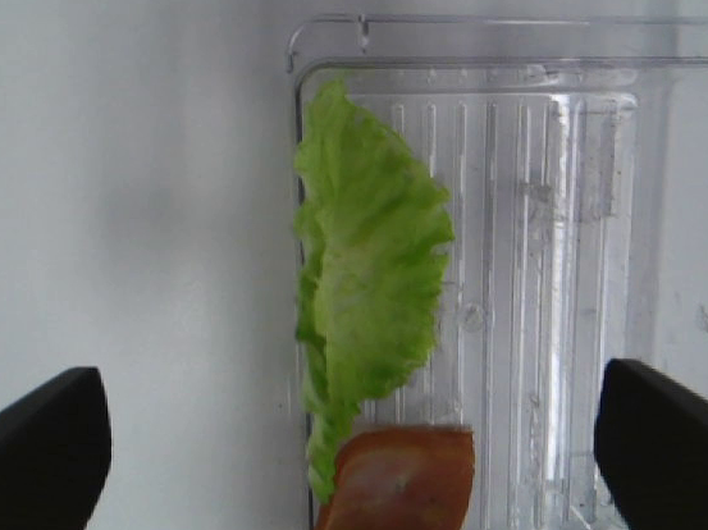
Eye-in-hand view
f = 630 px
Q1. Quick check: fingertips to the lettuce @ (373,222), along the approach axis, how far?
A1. About 0.098 metres, forward only.

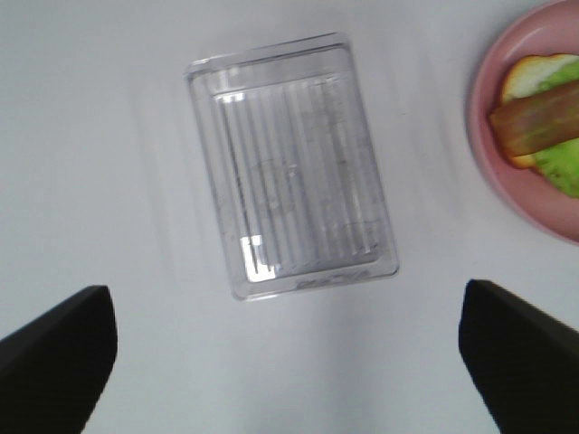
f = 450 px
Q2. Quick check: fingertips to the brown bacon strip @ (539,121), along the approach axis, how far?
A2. About 0.244 metres, forward only.

